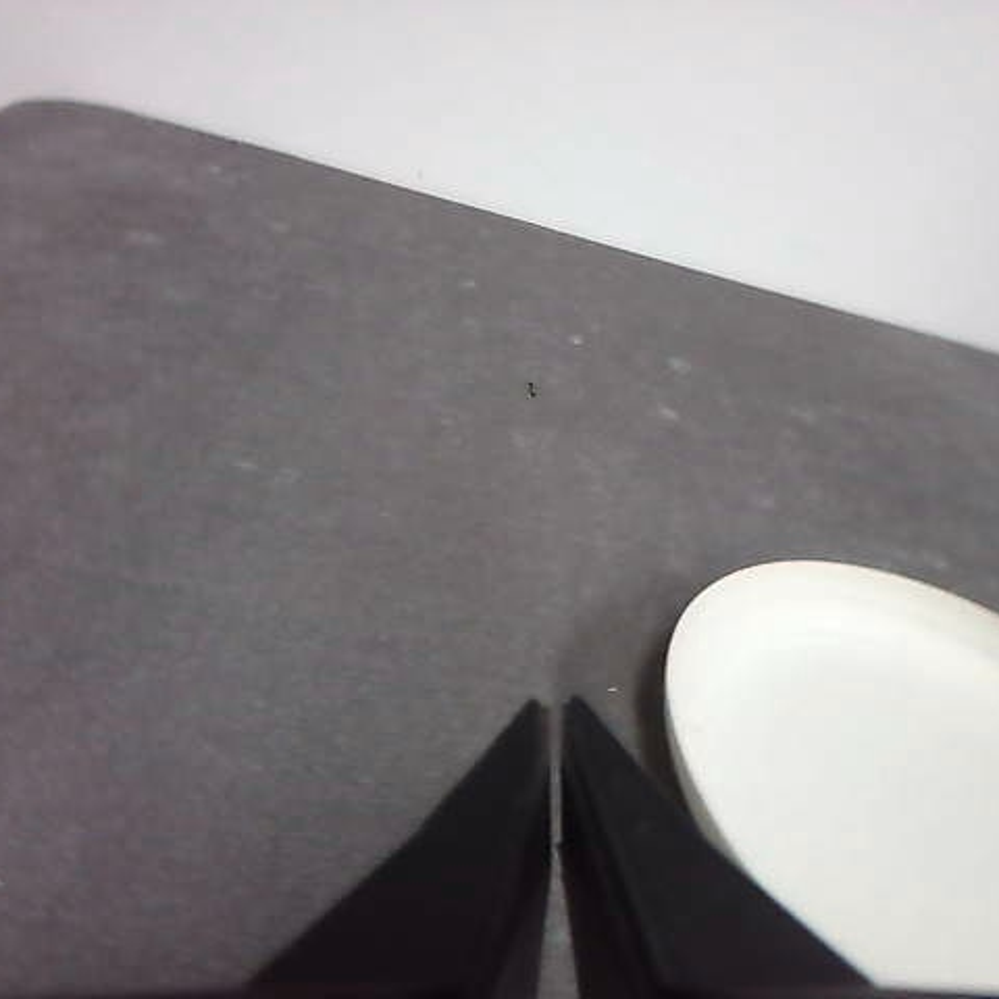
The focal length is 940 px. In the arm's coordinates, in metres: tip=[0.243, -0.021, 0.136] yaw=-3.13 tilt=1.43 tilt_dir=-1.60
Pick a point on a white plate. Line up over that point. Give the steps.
White plate: at (916, 789)
Going straight down, the gripper lands: below the picture
Error right in the picture ≈ 0.154 m
Error up in the picture ≈ 0.135 m
Picture right, in the arm's axes = (cos(yaw), sin(yaw)) = (cos(-3.13), sin(-3.13)) = (-1.000, -0.012)
Picture up, in the arm's axes = (-sin(yaw), cos(yaw)) = (0.012, -1.000)
Move = error right × picture right + error up × picture up = 0.154 × (-1.000, -0.012) + 0.135 × (0.012, -1.000) = (-0.152, -0.137) m
Target = tip + move = (0.243, -0.021) + (-0.152, -0.137) = (0.091, -0.158) m
Length of the move = √((-0.152)² + (-0.137)²) = 0.205 m
Already lined up (within 0.02 m)? 0.205 ≥ 0.02, so no
